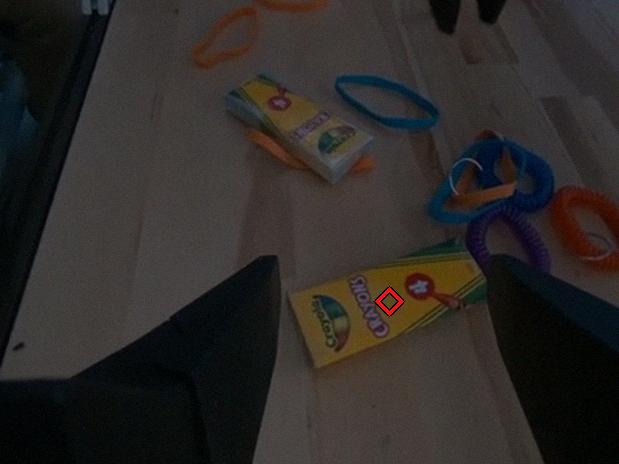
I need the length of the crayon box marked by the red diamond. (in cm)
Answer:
close to 9.5 centimetres
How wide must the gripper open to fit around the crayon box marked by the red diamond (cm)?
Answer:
The crayon box marked by the red diamond: about 3.4 centimetres.
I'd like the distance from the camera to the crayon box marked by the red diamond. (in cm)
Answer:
Close to 23.8 centimetres.
